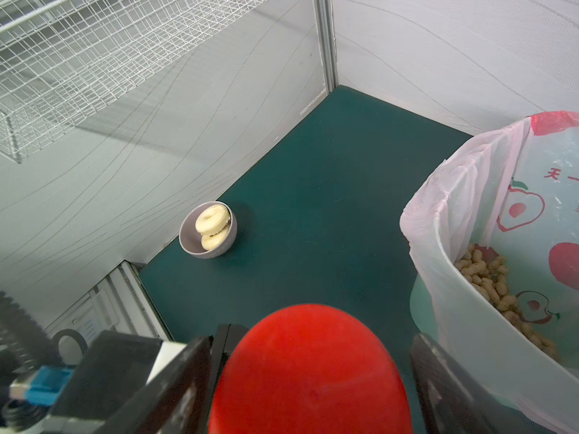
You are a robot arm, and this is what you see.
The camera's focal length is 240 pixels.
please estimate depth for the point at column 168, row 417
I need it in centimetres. ~7.6 centimetres
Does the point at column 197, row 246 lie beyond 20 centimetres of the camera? Yep
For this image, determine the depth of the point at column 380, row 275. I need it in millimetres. ~441 millimetres
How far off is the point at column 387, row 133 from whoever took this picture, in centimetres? ~60.8 centimetres
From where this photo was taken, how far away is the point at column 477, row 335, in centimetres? ~17.6 centimetres
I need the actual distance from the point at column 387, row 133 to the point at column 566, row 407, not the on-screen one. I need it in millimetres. ~566 millimetres
